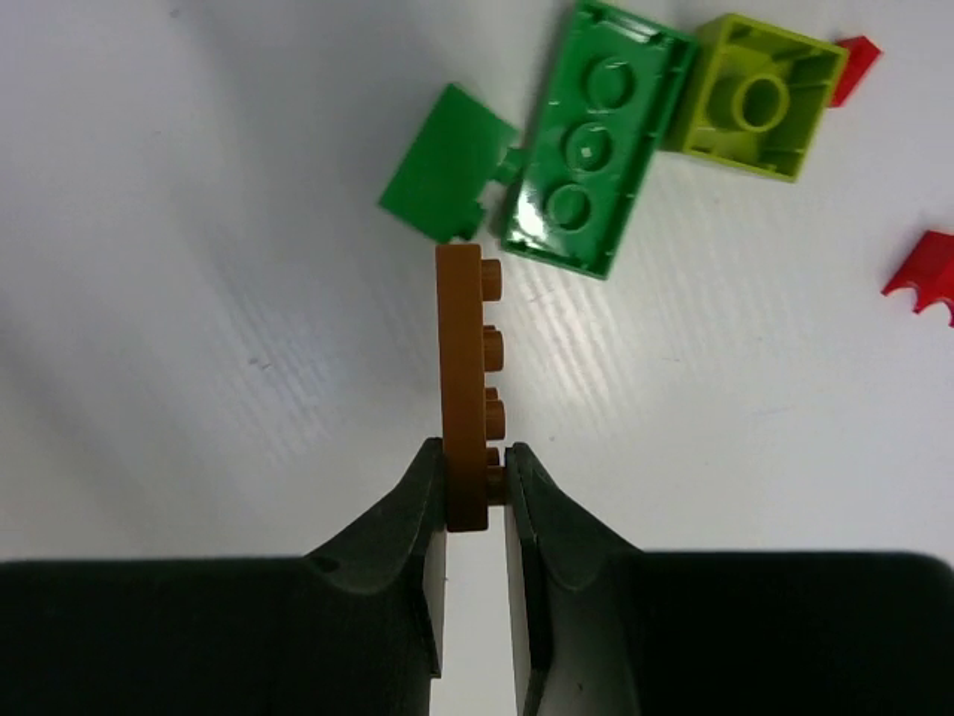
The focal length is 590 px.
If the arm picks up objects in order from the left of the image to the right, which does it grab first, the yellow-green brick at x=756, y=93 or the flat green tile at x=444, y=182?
The flat green tile
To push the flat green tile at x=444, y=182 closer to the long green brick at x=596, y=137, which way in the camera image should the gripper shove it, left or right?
Right
